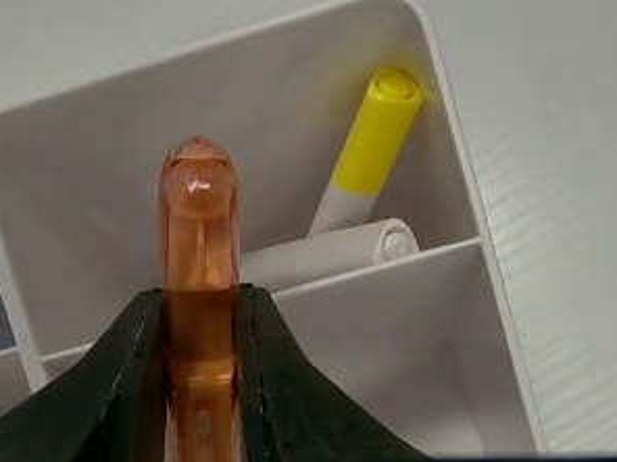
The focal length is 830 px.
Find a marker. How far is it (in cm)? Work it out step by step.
Pixel: (392, 96)
Edge pixels: (344, 147), (390, 166)
Size in pixels = √((390 − 344)² + (166 − 147)²) = 50 px
Actual size ≈ 1.1 cm
Distance = focal length × actual size / size in pixels = 830 × 1.1 / 50 = 18.3 cm
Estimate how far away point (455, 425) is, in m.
0.250
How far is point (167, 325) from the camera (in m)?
0.133
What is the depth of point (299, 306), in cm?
16.8
